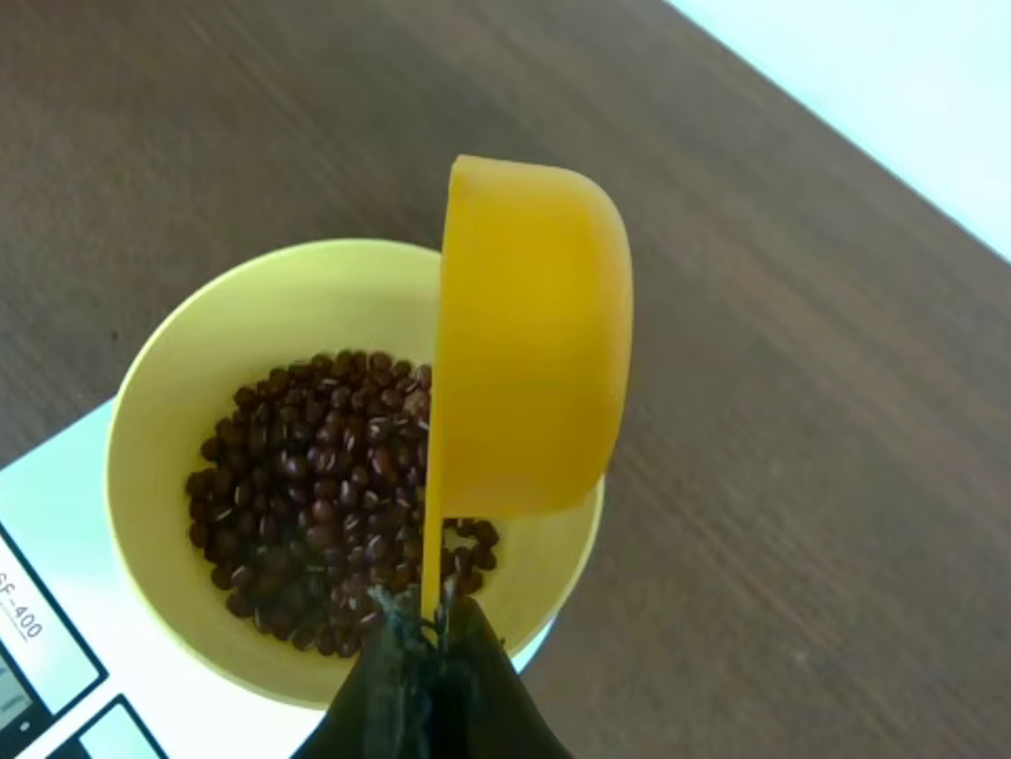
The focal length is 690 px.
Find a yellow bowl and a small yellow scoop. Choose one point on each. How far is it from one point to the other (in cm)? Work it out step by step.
Yellow bowl: at (344, 294), depth: about 20.2 cm
Small yellow scoop: at (536, 266), depth: about 9.9 cm
Difference in the image plane: about 4.3 cm
Depth difference = 20.2 - 9.9 = 10.3 cm
Total distance = sqrt(difference in the image plane^2 + depth difference^2) = sqrt(4.3^2 + 10.3^2) = 11.2 cm
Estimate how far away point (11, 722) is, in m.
0.19
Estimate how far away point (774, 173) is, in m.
0.36
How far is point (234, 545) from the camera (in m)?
0.19
